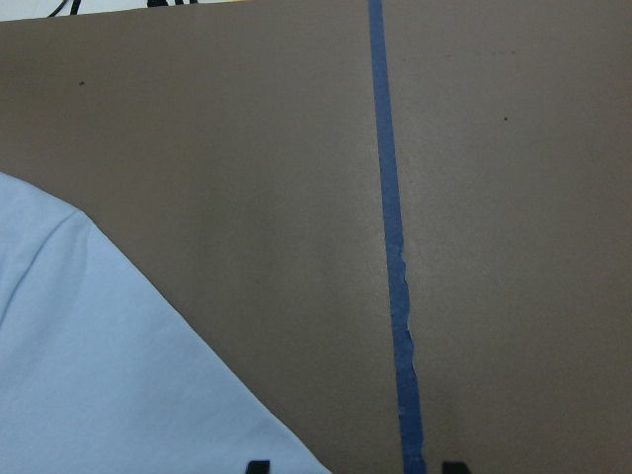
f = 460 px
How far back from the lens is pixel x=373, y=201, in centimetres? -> 26.8 centimetres.
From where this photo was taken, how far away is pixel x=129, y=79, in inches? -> Around 13.0 inches.
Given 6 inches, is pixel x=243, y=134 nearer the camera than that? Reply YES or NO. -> NO
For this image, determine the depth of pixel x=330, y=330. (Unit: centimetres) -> It's roughly 23.4 centimetres from the lens.
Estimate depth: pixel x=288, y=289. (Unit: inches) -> Pixel x=288, y=289 sits about 9.7 inches away.
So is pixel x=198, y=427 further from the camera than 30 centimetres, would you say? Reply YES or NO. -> NO
